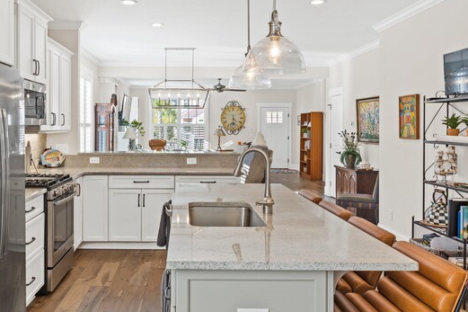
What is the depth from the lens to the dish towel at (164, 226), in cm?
275.4
